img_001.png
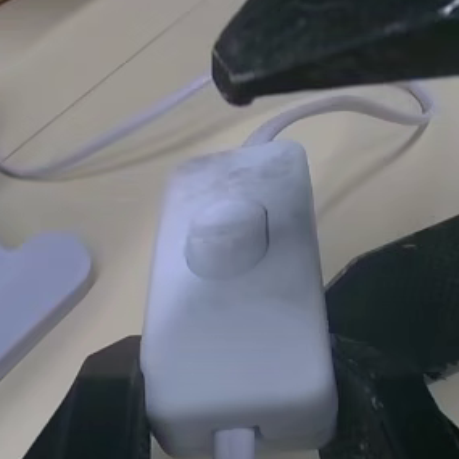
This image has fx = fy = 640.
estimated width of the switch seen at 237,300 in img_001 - 2.6 cm.
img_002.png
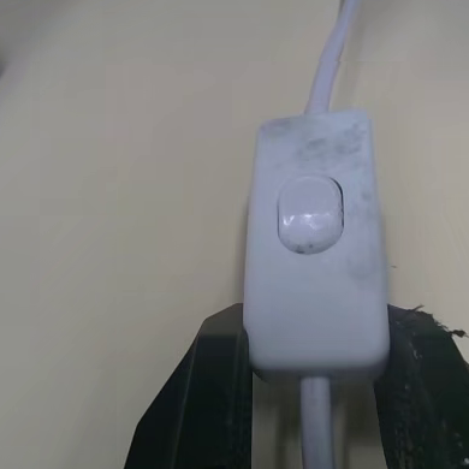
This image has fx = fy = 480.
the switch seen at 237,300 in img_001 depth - 8.9 cm.
